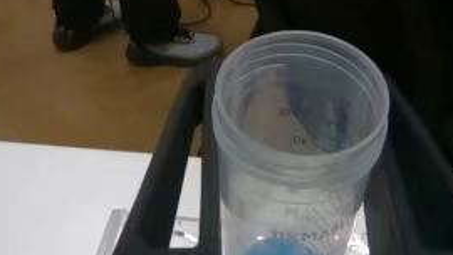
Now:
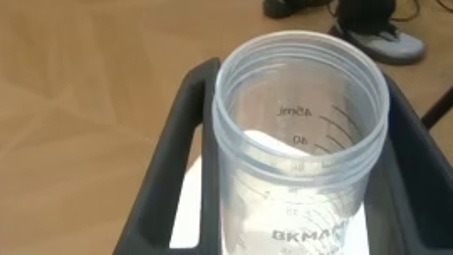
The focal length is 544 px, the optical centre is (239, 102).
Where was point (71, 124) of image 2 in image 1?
out of view
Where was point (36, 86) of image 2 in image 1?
out of view
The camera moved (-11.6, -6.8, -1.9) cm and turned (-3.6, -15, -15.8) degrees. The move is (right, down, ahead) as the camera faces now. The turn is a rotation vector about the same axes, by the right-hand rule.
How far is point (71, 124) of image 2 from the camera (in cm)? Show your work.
Same point in image 1: out of view, so can't triangulate
Depth by eye ≈ 138.1 cm
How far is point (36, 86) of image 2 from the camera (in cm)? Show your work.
Same point in image 1: out of view, so can't triangulate
Depth by eye ≈ 147.8 cm
